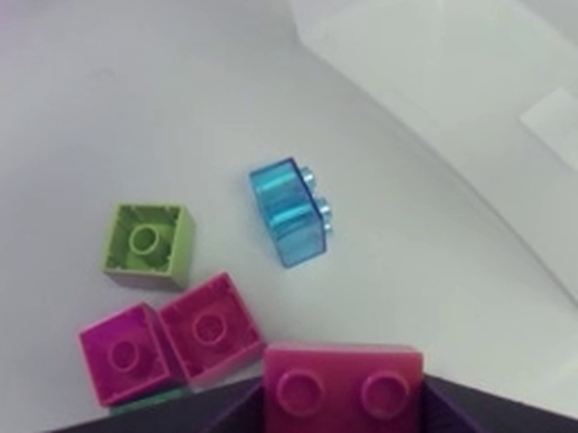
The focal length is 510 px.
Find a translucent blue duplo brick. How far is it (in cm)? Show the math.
Position in the image: (295, 213)
Opposite edges: (275, 164), (313, 254)
Apparent span = √((313 - 275)² + (254 - 164)²) = 98 px
Actual span ≈ 3.9 cm
Depth = focal length × actual span / apparent span = 510 × 3.9 / 98 = 20.3 cm
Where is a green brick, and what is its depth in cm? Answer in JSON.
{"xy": [152, 226], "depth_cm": 20.9}
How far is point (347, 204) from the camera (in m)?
0.225
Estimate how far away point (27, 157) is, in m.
0.240
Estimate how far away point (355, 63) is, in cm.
25.7
